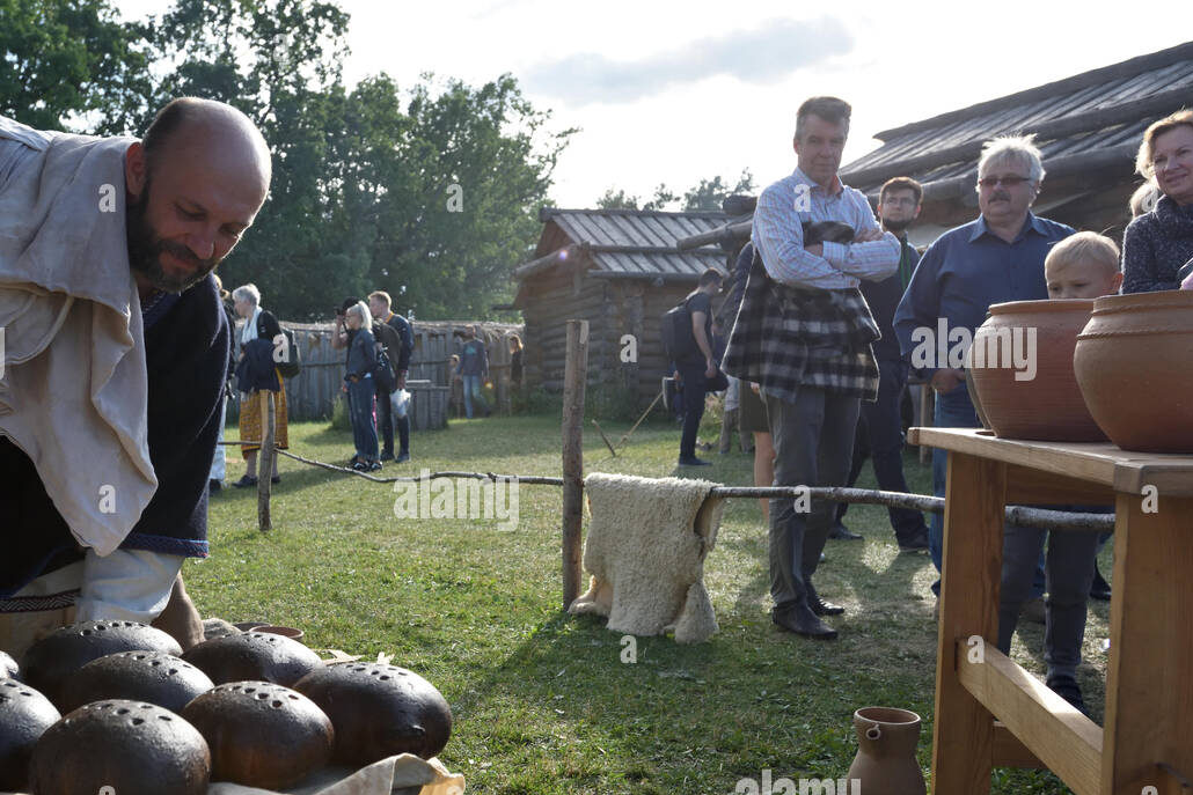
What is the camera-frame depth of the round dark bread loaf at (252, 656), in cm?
226.8
